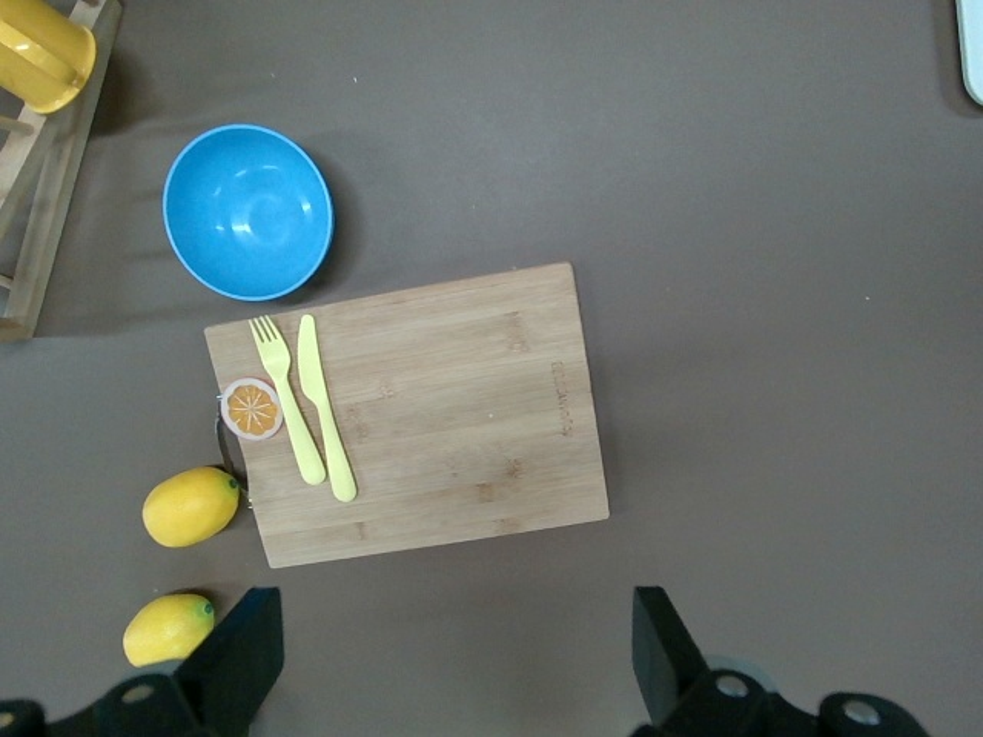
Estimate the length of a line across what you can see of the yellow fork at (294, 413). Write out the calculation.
Physical size ≈ 15.7 cm
Edges: (262, 317), (318, 483)
Size in the image = sqrt((318 - 262)^2 + (483 - 317)^2) = 175 px
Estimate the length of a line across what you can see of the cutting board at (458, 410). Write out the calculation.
Physical size ≈ 32.0 cm
Edges: (242, 443), (590, 390)
Size in the image = sqrt((590 - 242)^2 + (443 - 390)^2) = 352 px
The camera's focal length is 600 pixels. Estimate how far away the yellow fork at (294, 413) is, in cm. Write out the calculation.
Distance = focal length * physical size / size in the image = 600 * 15.7 / 175 = 53.8 cm
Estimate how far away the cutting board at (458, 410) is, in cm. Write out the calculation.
Distance = focal length * physical size / size in the image = 600 * 32.0 / 352 = 54.5 cm
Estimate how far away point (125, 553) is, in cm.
58.4
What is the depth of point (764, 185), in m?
0.50
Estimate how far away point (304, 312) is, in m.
0.52
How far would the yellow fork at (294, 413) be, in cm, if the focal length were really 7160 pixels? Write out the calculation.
Distance = focal length * physical size / size in the image = 7160 * 15.7 / 175 = 642.4 cm
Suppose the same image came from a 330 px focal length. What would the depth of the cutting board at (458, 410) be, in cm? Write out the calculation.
Distance = focal length * physical size / size in the image = 330 * 32.0 / 352 = 30.0 cm
